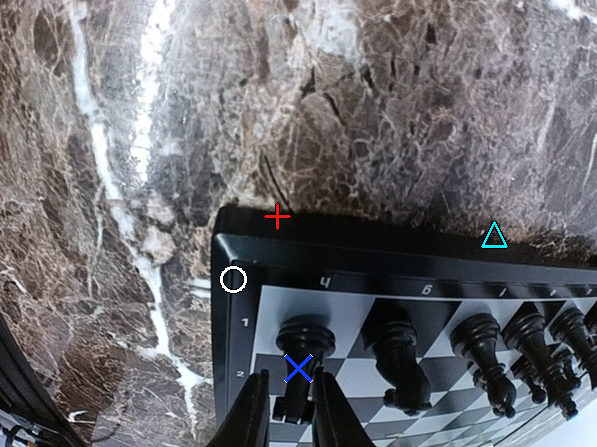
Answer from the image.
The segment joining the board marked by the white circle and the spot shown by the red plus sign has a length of 2 centimeters.
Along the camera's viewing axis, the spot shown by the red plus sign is 9 centimeters out.
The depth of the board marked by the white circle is 8 centimeters.
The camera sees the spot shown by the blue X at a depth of 8 centimeters.
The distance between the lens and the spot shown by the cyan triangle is 10 centimeters.
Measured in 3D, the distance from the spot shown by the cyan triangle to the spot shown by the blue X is 8 centimeters.
